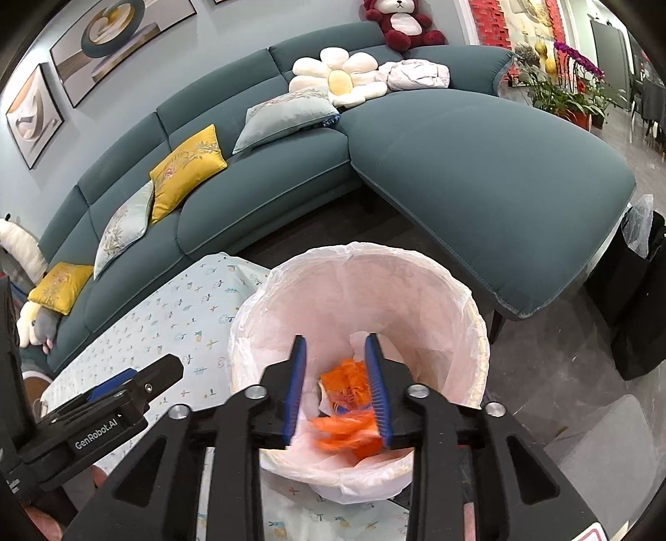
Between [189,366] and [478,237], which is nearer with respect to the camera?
[189,366]

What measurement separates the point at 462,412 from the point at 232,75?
1574 millimetres

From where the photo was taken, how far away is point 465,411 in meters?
0.071

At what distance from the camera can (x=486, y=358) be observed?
176 millimetres

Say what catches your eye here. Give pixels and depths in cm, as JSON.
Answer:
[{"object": "white-lined trash bin", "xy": [470, 316], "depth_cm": 20.1}]

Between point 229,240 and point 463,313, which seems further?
point 229,240

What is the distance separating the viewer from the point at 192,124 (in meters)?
1.034

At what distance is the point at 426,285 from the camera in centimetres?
26.8

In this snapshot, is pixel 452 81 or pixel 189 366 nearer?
pixel 189 366

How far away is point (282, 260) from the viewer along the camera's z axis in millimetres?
1059

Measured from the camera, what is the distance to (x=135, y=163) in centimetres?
103.0

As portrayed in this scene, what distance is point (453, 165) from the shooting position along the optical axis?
453 millimetres

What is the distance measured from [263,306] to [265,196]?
0.624m

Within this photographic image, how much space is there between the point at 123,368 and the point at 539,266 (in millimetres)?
751

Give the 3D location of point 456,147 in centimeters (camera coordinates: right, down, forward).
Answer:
(27.7, -30.1, 48.3)

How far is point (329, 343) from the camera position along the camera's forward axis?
1.263 ft

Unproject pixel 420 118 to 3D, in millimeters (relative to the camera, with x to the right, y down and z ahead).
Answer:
(253, -477, 623)

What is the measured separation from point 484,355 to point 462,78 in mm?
1332
